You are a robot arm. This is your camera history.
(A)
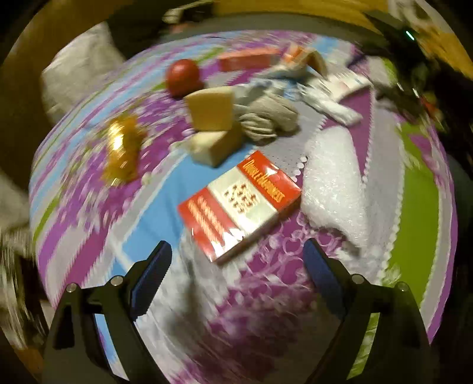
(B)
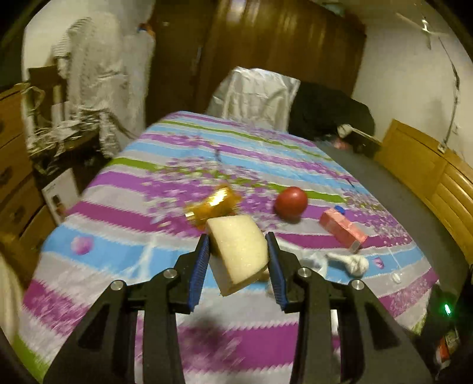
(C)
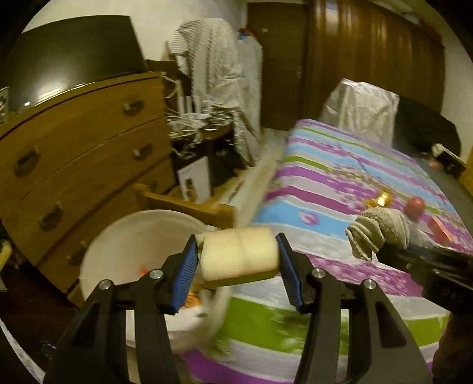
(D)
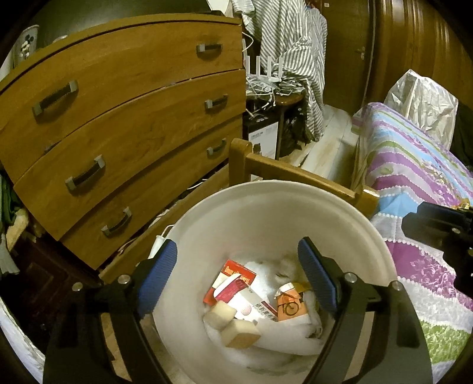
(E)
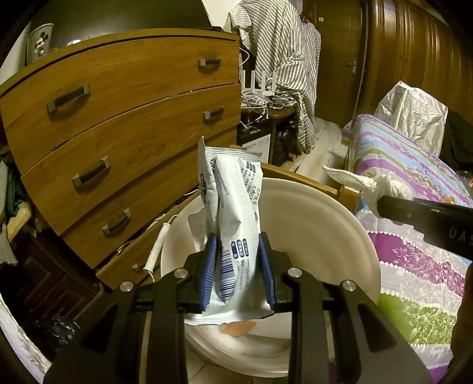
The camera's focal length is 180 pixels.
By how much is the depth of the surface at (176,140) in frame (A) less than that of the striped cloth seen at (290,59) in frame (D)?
69.4 centimeters
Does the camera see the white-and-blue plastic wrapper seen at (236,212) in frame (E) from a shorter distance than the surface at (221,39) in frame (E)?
yes
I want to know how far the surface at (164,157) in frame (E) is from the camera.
50.3 centimeters
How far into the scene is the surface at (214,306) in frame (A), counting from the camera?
10.6 centimeters
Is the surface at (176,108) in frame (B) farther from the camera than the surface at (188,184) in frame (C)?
yes
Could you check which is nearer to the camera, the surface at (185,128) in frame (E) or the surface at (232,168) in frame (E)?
the surface at (232,168) in frame (E)
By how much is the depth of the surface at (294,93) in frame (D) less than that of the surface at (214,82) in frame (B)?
73.1 centimeters
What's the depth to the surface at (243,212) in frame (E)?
10.9 centimeters
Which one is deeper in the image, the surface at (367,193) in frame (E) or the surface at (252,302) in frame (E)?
the surface at (367,193) in frame (E)
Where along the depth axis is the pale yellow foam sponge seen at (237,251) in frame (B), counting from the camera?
10.1 centimeters
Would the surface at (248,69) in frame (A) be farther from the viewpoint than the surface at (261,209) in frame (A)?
yes
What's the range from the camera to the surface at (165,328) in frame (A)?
10.0 centimeters
